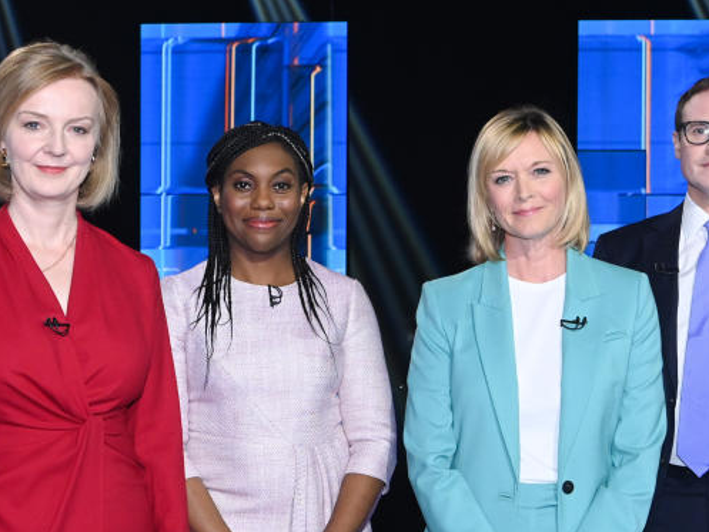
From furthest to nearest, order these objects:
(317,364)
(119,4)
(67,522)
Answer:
(119,4)
(317,364)
(67,522)

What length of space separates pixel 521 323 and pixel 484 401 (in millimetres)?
184

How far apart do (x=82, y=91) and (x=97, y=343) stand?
0.44 meters

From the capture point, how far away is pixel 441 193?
6.21m

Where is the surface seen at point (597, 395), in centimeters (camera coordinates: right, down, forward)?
(46, 25, 254)

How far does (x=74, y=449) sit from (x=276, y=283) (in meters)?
0.65

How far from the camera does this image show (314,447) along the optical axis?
271 centimetres

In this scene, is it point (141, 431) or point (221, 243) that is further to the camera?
point (221, 243)

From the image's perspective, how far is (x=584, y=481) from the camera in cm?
252

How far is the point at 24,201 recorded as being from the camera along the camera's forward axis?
2.37 meters

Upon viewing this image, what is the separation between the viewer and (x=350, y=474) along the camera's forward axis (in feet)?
8.90

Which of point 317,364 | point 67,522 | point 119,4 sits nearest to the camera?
point 67,522

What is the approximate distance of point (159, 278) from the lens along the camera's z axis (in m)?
2.59

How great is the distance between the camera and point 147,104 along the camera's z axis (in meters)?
6.31

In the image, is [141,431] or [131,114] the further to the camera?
[131,114]

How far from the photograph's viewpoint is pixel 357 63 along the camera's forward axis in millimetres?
6235

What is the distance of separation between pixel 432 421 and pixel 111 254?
2.28ft

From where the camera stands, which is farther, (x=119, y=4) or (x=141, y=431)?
(x=119, y=4)

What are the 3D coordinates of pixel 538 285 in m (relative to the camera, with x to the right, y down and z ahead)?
(0.36, 0.04, 2.66)

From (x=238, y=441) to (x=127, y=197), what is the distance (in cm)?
377

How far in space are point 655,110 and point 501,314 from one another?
162 inches

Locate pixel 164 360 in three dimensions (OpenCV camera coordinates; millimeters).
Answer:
(-351, 175, 2469)

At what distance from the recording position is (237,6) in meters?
6.22
